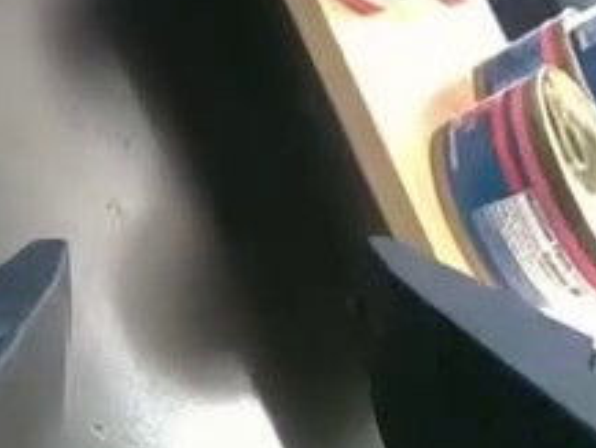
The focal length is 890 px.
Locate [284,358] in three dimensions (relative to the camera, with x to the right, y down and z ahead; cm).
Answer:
(-0.6, 4.2, 29.5)

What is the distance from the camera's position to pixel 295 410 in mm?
290

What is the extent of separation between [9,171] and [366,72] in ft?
0.48

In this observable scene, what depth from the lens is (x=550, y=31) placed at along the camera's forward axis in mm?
404

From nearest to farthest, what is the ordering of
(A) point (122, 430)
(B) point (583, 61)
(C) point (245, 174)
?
(A) point (122, 430) < (C) point (245, 174) < (B) point (583, 61)

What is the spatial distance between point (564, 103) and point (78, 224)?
194 mm

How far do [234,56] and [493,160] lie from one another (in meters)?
0.10

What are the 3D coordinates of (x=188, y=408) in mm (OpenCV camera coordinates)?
(-31, 50, 249)

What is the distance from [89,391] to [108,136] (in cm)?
7.9

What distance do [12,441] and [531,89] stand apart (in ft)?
0.94

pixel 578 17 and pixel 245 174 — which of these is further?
pixel 578 17

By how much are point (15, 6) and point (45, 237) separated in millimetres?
71

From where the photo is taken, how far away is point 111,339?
0.23 meters

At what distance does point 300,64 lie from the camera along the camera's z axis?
15.16 inches

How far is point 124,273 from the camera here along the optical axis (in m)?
0.25

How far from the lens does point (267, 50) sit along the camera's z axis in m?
0.36

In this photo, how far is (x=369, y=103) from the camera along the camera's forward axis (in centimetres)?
31.8

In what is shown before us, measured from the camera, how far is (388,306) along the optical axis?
0.10 meters

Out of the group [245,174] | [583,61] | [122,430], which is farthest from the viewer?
[583,61]

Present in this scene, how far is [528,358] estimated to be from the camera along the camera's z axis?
0.08 metres

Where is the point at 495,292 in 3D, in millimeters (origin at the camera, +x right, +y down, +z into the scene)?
(19, 6, 94)

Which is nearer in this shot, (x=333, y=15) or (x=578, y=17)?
(x=333, y=15)
